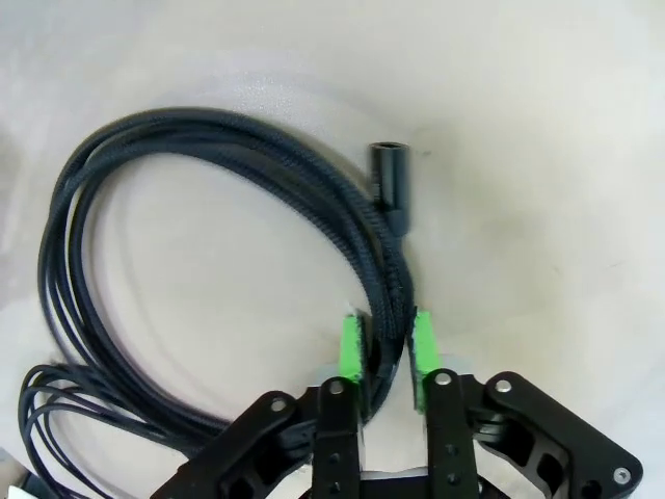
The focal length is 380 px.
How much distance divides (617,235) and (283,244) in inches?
5.73

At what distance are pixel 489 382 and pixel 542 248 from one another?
2.70 inches

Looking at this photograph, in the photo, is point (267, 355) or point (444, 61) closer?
point (444, 61)

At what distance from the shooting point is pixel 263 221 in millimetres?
140

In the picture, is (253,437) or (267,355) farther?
(267,355)

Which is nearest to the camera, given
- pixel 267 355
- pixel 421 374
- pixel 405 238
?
pixel 421 374

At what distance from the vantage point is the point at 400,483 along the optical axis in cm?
7.3

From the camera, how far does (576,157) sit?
0.124 m

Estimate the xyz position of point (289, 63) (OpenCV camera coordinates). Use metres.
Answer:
(-0.015, -0.066, 0.119)

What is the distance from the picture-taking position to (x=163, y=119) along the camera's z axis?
0.119 m

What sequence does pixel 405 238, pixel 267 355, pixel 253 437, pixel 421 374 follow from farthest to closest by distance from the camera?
pixel 267 355 → pixel 405 238 → pixel 421 374 → pixel 253 437

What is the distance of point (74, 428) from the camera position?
0.201 metres

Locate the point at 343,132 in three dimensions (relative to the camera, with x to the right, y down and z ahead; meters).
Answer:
(0.003, -0.043, 0.127)

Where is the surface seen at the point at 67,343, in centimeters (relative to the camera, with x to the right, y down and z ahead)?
(-14.8, 4.9, 16.8)

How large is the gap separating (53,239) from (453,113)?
0.177 m

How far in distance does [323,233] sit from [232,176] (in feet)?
0.132

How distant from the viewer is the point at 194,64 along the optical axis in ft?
0.393

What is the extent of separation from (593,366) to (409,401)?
0.332 feet

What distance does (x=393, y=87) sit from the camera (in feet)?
0.396

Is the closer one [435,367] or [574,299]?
[435,367]

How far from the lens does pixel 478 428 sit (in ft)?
0.319

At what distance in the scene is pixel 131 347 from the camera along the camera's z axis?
16.7cm

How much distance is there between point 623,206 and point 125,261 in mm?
221
